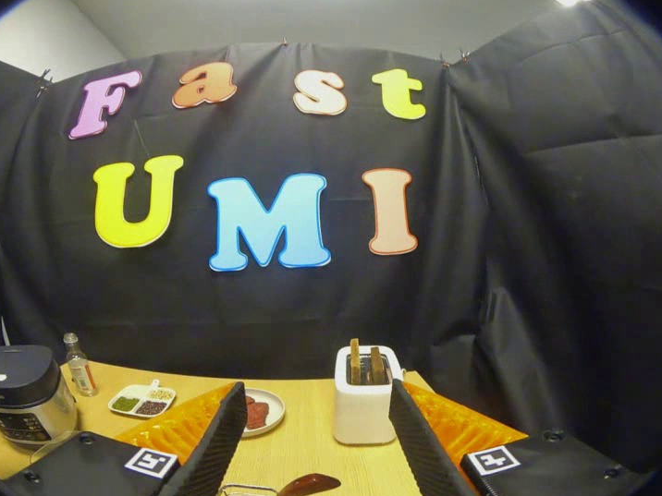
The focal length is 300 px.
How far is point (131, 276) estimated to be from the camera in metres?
0.779

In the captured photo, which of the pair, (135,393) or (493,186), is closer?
(135,393)

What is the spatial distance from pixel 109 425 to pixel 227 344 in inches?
19.27

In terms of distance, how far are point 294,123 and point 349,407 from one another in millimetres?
934

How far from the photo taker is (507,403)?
0.634m

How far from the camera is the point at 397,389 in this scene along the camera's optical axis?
0.130 metres

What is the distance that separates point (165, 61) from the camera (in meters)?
0.844

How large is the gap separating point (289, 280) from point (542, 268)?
2.449 feet

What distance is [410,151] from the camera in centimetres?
99.1

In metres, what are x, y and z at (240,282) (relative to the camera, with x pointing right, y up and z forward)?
(-0.270, -0.116, 0.861)

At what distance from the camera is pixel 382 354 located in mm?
529

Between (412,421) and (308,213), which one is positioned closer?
(412,421)

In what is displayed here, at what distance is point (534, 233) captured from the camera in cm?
69.7

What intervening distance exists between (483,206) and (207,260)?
919 mm

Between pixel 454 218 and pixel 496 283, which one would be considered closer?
pixel 496 283

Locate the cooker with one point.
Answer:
(19, 393)

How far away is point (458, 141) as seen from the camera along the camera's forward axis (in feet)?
3.245

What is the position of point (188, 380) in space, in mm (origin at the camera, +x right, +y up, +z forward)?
(-405, -425, 697)
